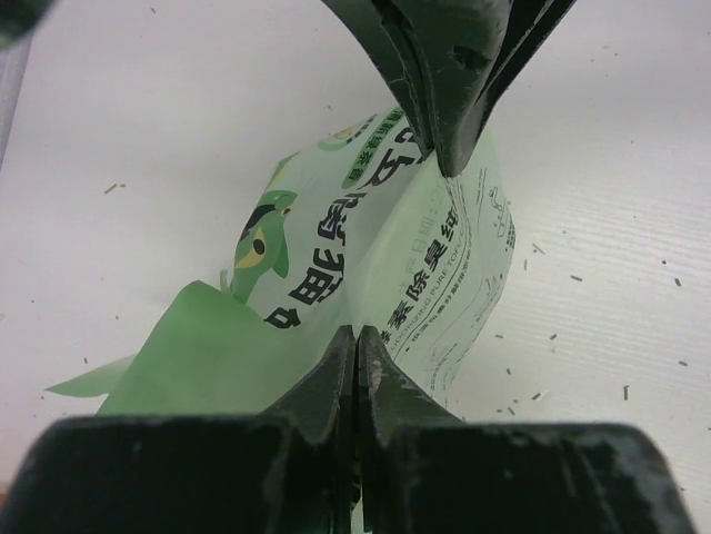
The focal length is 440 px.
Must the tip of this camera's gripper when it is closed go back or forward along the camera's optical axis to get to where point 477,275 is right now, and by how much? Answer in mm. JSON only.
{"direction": "forward", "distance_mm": 51}

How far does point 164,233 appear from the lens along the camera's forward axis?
388 mm

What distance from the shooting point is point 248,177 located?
14.64 inches

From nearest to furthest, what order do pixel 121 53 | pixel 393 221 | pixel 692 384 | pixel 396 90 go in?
pixel 396 90 → pixel 393 221 → pixel 692 384 → pixel 121 53

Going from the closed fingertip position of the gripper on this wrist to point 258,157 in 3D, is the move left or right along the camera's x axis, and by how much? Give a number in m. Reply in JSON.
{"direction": "left", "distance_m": 0.087}

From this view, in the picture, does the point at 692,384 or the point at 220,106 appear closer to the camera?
the point at 692,384

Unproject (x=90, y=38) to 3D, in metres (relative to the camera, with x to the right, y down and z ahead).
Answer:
(-0.266, -0.223, 0.419)

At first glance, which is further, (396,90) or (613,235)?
(613,235)

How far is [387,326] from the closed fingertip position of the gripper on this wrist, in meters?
0.011

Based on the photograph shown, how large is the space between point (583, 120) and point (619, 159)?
0.123 feet

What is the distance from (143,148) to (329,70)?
0.187m

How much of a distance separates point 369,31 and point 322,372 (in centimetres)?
7.5

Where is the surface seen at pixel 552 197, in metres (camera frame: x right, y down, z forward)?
(0.138, -0.050, 0.313)

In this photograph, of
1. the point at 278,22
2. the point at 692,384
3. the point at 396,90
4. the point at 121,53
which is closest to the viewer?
the point at 396,90

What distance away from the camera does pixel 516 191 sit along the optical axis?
12.58 inches

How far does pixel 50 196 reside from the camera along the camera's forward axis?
42.1 cm

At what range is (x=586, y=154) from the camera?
0.309 m

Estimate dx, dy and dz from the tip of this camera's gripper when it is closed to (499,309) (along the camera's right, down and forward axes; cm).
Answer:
(10.3, 1.3, 16.9)

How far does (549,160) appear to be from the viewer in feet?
1.034

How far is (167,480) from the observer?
0.030m

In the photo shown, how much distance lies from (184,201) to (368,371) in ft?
1.121

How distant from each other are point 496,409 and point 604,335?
93mm

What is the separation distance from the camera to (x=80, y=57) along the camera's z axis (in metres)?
0.421

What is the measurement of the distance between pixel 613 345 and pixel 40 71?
573 millimetres

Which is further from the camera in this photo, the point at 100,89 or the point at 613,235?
the point at 100,89

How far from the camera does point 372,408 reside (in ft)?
0.238

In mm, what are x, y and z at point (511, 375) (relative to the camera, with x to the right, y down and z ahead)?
(108, 79, 314)
